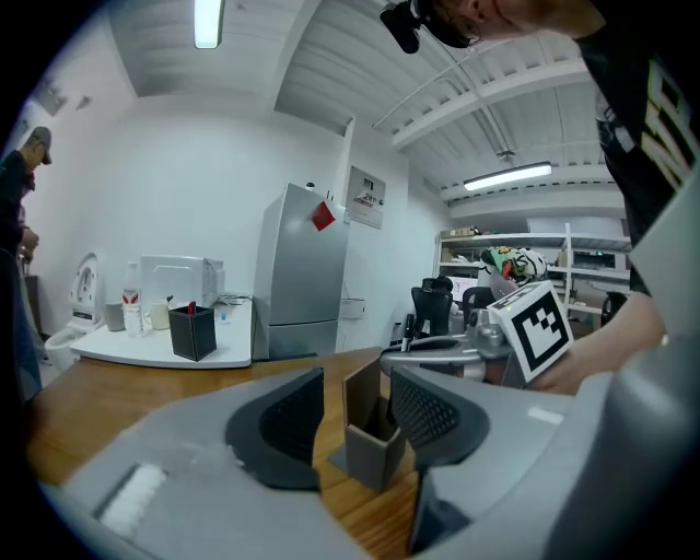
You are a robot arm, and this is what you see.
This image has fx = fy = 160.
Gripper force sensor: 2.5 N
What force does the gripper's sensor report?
2.5 N
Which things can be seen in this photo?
A gripper, a small open container, a wooden table, a black pen holder, a bottle, cups, a white microwave-like box, a toilet, a fridge, office chairs, shelves, a black-and-white square marker and people are in view.
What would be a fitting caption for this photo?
A gripper reaches around a small open container on a wooden table in a white-walled room.
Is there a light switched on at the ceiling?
Yes, there are lit lights on the ceiling.
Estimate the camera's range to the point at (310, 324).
about 1.02 metres
